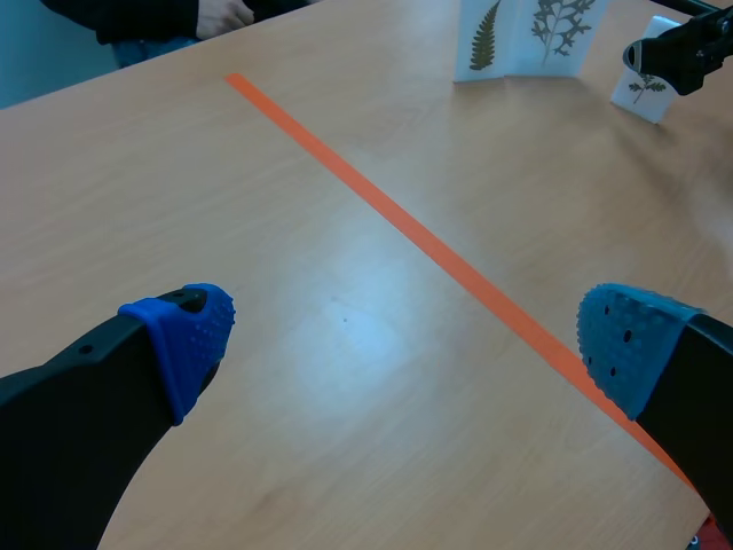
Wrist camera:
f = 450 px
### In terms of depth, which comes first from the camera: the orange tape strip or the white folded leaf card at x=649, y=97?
The orange tape strip

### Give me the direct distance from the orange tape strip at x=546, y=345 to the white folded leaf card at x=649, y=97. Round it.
13 inches

